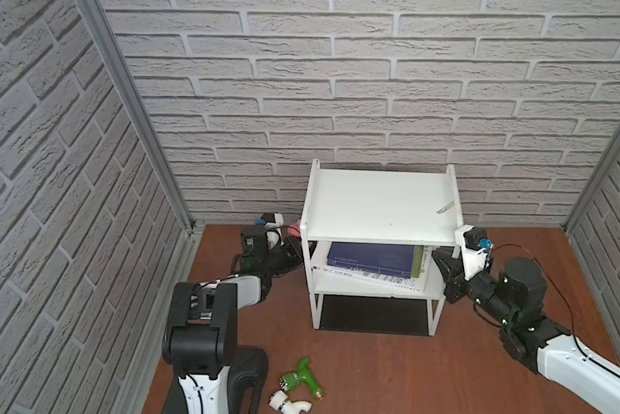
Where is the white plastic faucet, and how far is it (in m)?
(289, 409), 0.858 m
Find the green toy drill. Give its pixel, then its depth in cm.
(289, 381), 88.4 cm
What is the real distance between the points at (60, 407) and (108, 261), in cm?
30.2
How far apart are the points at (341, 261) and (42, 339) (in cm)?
55.6
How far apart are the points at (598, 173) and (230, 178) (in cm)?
101.8
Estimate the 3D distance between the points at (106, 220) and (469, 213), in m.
0.964
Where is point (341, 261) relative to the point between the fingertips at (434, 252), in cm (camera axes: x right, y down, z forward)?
-18.9, 1.7, 7.5
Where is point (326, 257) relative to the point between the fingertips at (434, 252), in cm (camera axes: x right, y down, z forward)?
-22.2, 0.7, 9.6
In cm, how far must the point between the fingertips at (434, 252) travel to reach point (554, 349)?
29.4
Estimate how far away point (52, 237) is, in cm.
71.1
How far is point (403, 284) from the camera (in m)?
0.861
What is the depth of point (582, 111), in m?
0.983
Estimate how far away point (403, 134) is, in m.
1.028
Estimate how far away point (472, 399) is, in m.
0.893
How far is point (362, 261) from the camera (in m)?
0.872
